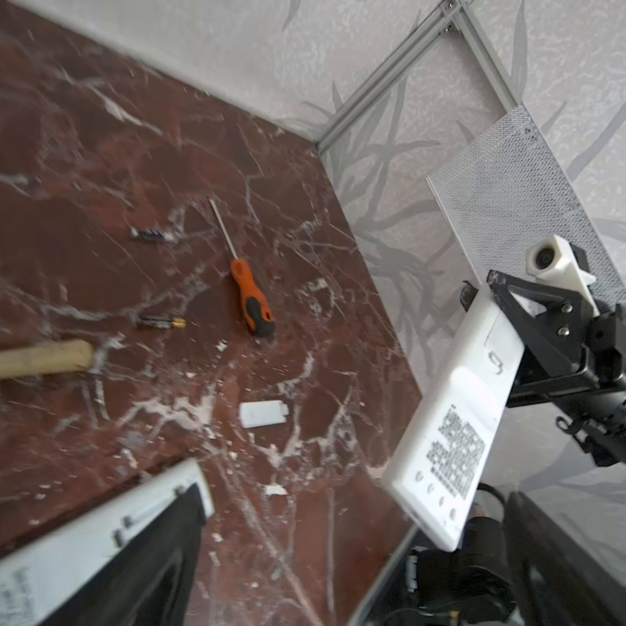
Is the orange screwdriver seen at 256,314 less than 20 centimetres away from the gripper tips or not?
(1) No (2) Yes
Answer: 1
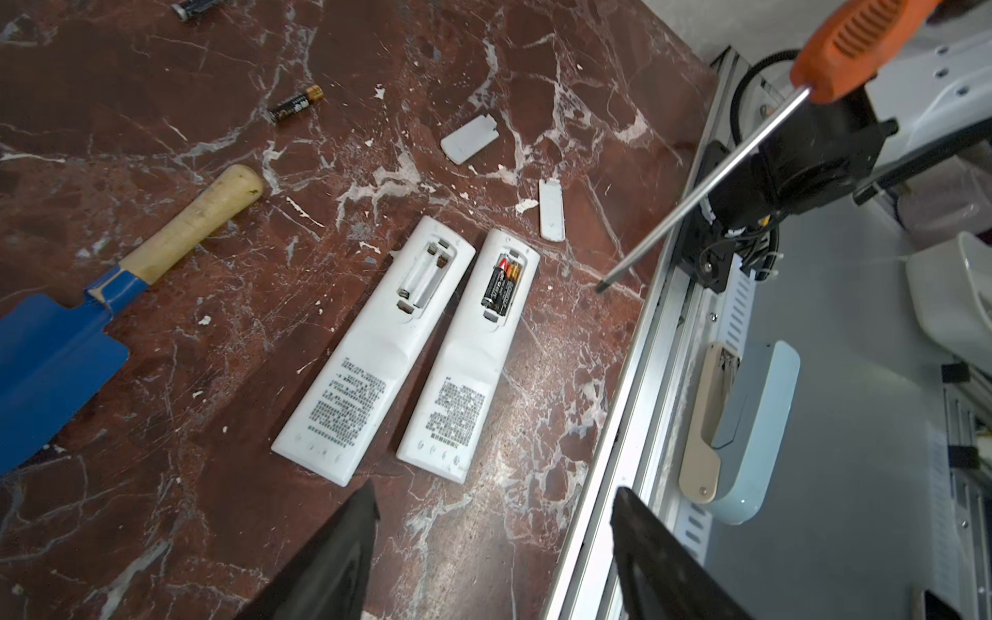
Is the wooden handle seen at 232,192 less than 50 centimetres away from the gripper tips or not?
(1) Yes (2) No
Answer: 1
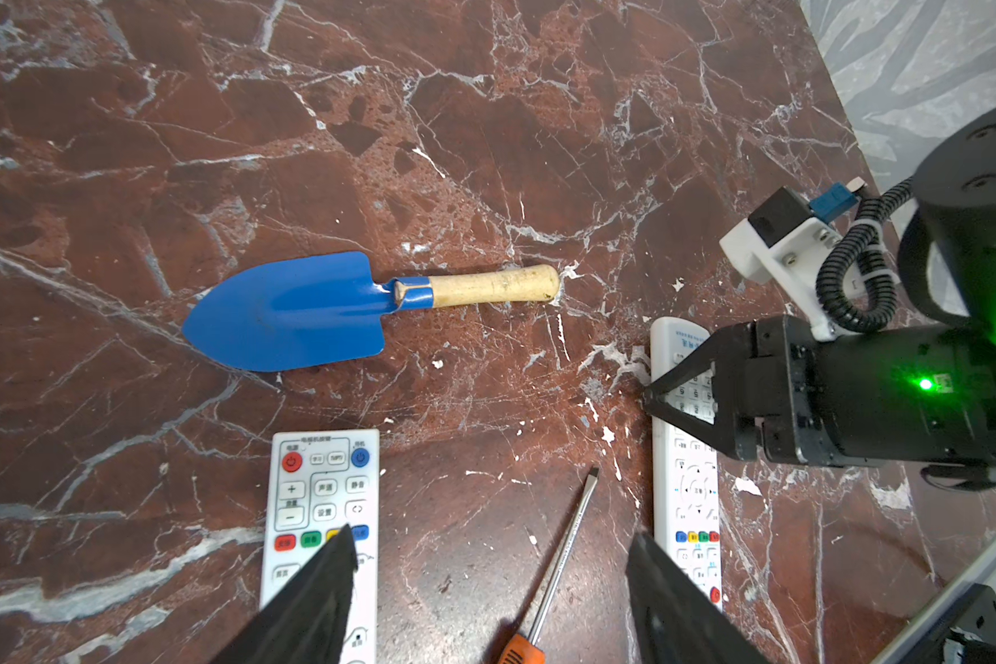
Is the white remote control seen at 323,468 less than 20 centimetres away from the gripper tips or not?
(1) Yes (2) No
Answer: 1
